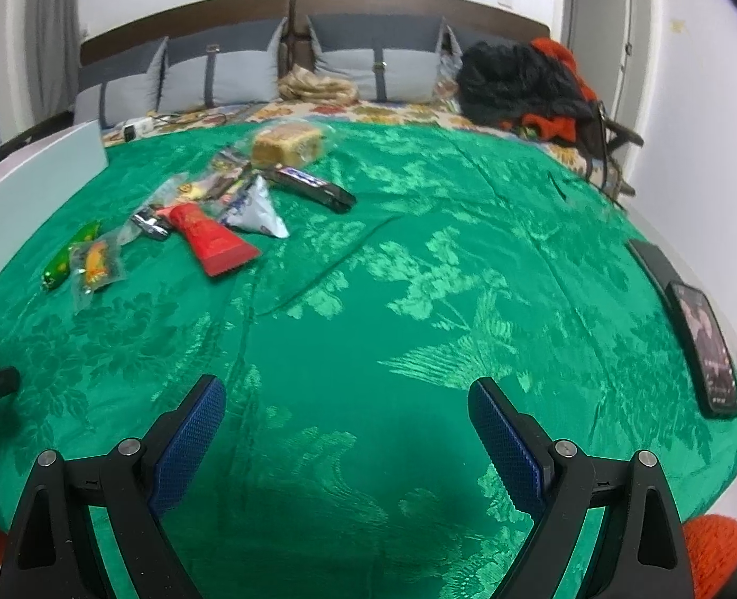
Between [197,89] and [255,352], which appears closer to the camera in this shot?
[255,352]

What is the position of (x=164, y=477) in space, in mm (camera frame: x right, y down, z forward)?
(-48, 44, 58)

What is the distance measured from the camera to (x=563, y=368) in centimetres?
18.4

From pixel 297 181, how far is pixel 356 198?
62 mm

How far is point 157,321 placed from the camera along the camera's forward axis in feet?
0.613

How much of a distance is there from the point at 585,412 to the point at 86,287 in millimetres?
370

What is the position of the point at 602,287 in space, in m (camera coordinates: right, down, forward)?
(0.223, -0.009, 0.252)

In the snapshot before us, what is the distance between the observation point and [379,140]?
48.3cm

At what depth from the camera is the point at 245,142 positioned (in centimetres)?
35.4

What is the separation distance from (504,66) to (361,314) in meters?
1.194

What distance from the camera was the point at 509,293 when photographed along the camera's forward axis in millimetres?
233

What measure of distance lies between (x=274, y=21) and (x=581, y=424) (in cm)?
160.4

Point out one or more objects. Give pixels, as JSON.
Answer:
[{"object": "phone", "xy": [707, 346]}]

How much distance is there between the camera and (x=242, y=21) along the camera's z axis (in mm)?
980

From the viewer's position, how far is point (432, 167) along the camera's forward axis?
41.2 cm

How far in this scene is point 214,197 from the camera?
29.3 cm

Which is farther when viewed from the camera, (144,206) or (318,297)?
(144,206)

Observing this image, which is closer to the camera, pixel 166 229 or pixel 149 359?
pixel 149 359
